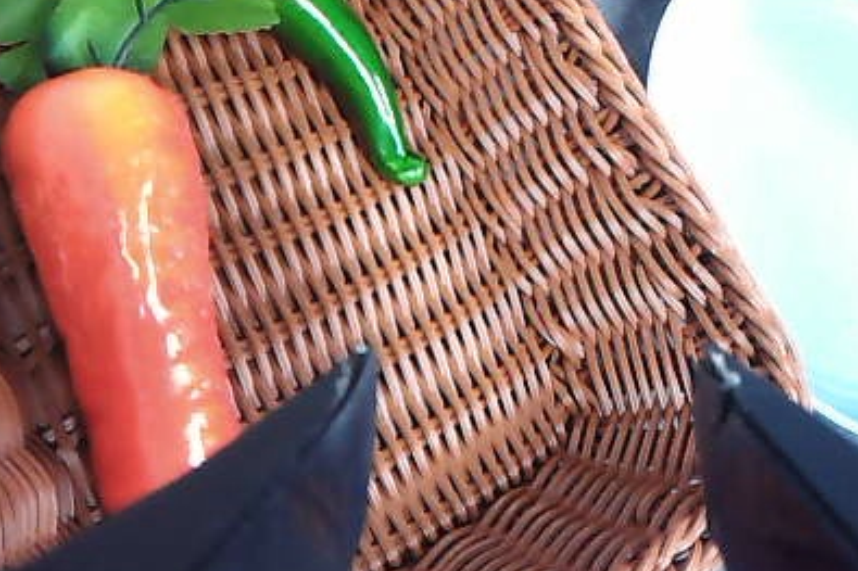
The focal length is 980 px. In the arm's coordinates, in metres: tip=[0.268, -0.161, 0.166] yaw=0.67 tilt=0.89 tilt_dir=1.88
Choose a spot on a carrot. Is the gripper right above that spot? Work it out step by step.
Carrot: pixel (109, 192)
Going straight down, the gripper lands at: (302, 544)
Gap right in the picture ≈ -0.057 m
Gap up in the picture ≈ 0.066 m
Picture right, in the arm's axes = (cos(yaw), sin(yaw)) = (cos(0.67), sin(0.67)) = (0.784, 0.621)
Picture up, in the arm's axes = (-sin(yaw), cos(yaw)) = (-0.621, 0.784)
Move = gap right × picture right + gap up × picture up = -0.057 × (0.784, 0.621) + 0.066 × (-0.621, 0.784) = (-0.086, 0.016) m
Goal = tip + move = (0.268, -0.161) + (-0.086, 0.016) = (0.182, -0.145) m
Distance to move = √((-0.086)² + 0.016²) = 0.087 m
Lined up (within 0.02 m)? 0.087 ≥ 0.02, so no
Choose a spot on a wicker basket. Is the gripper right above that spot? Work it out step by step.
Wicker basket: pixel (537, 289)
Going straight down, the gripper lands at: (302, 544)
Gap right in the picture ≈ 0.060 m
Gap up in the picture ≈ 0.072 m
Picture right, in the arm's axes = (cos(yaw), sin(yaw)) = (cos(0.67), sin(0.67)) = (0.784, 0.621)
Picture up, in the arm's axes = (-sin(yaw), cos(yaw)) = (-0.621, 0.784)
Move = gap right × picture right + gap up × picture up = 0.060 × (0.784, 0.621) + 0.072 × (-0.621, 0.784) = (0.002, 0.094) m
Goal = tip + move = (0.268, -0.161) + (0.002, 0.094) = (0.270, -0.067) m
Distance to move = √(0.002² + 0.094²) = 0.094 m
Lined up (within 0.02 m)? 0.094 ≥ 0.02, so no
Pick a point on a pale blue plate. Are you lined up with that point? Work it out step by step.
Pale blue plate: pixel (822, 83)
Going straight down, the gripper lands at: (302, 544)
Gap right in the picture ≈ 0.188 m
Gap up in the picture ≈ 0.180 m
Picture right, in the arm's axes = (cos(yaw), sin(yaw)) = (cos(0.67), sin(0.67)) = (0.784, 0.621)
Picture up, in the arm's axes = (-sin(yaw), cos(yaw)) = (-0.621, 0.784)
Move = gap right × picture right + gap up × picture up = 0.188 × (0.784, 0.621) + 0.180 × (-0.621, 0.784) = (0.036, 0.258) m
Goal = tip + move = (0.268, -0.161) + (0.036, 0.258) = (0.304, 0.097) m
Distance to move = √(0.036² + 0.258²) = 0.260 m
Lined up (within 0.02 m)? 0.260 ≥ 0.02, so no
